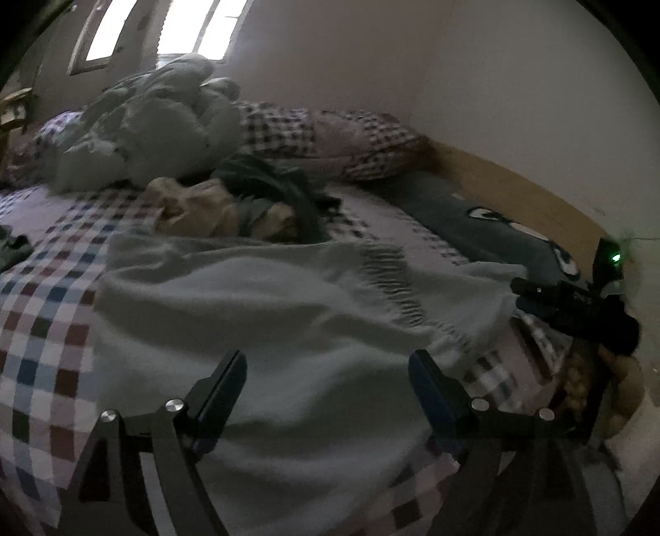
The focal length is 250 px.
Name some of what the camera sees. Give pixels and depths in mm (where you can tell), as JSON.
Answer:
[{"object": "ribbed elastic waistband", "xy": [392, 280], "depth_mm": 295}, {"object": "checked bedspread", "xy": [45, 313]}, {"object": "crumpled duvet", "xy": [164, 123], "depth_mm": 367}, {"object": "pale grey-green garment", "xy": [256, 313], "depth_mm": 183}, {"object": "dark cushion", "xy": [474, 222], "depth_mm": 716}]

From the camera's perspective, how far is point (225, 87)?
613 millimetres

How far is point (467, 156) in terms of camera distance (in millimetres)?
984

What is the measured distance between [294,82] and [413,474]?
1.516 m

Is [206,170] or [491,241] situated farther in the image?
[491,241]

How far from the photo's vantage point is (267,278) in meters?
0.241

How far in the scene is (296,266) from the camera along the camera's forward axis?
284 mm

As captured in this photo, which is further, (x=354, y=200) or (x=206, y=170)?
(x=354, y=200)

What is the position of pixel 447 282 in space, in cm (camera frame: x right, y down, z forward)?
(20.8, -0.6, 39.5)

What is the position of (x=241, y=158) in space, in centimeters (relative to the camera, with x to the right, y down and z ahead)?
(-15.0, -23.1, 39.9)

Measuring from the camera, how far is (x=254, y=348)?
6.91 inches

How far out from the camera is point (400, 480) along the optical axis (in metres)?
0.155

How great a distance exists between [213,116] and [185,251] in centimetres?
43.0

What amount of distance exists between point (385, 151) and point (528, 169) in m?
0.650

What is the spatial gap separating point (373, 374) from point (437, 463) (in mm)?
120

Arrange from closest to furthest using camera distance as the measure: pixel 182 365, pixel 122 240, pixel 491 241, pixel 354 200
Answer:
1. pixel 182 365
2. pixel 122 240
3. pixel 491 241
4. pixel 354 200

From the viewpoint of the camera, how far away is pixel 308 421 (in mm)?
146

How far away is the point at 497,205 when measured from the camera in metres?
0.876
